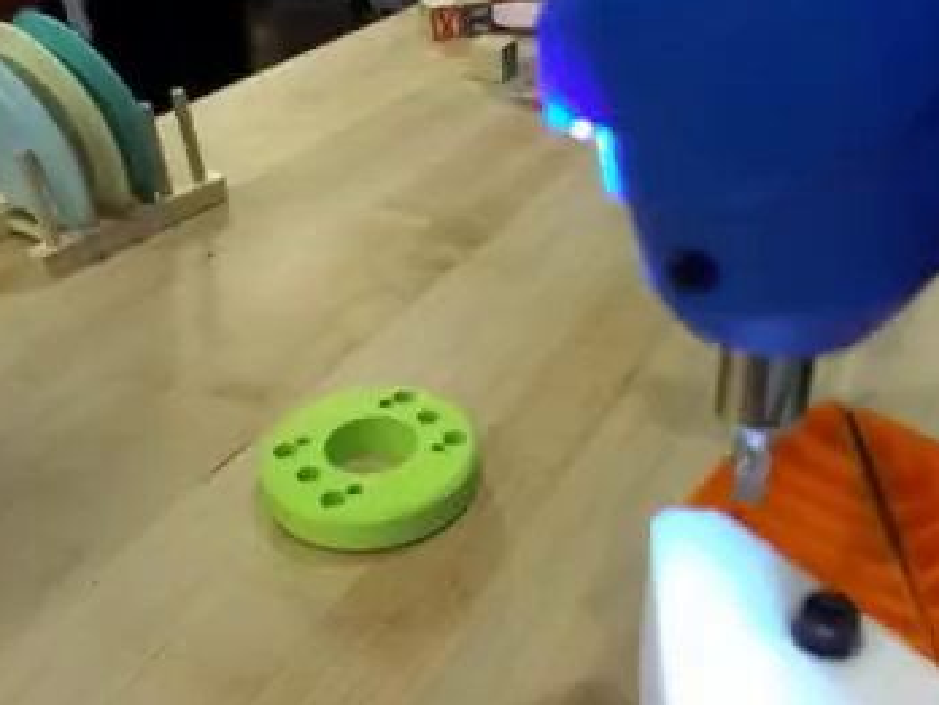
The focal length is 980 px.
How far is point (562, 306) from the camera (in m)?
0.540
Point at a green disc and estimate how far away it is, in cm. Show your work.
Location: (368, 471)
Edge pixels: (263, 468), (476, 468)
Size in the image = 476 - 263 = 213 px
True size ≈ 8.5 cm
Depth = focal length × true size / size in the image = 980 × 8.5 / 213 = 39.1 cm
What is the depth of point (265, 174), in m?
0.664
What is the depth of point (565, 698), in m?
0.334
